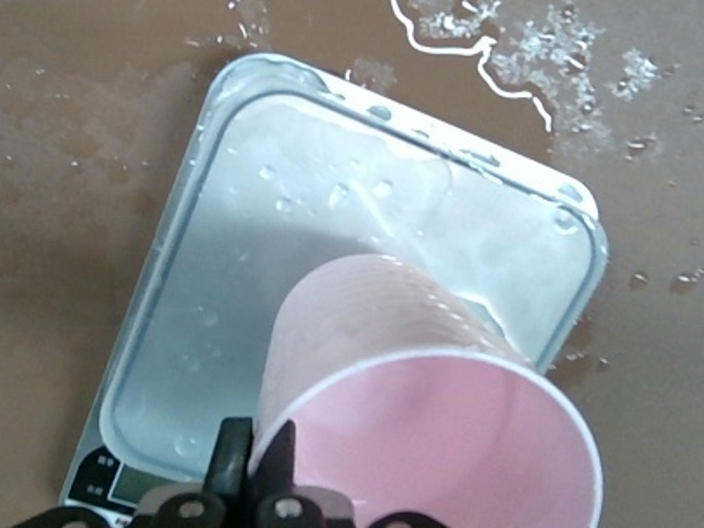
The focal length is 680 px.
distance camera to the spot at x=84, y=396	0.265m.
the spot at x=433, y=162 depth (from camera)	0.212m.
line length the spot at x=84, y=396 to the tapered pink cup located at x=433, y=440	0.144m.
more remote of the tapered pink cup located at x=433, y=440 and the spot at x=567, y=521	The tapered pink cup located at x=433, y=440.
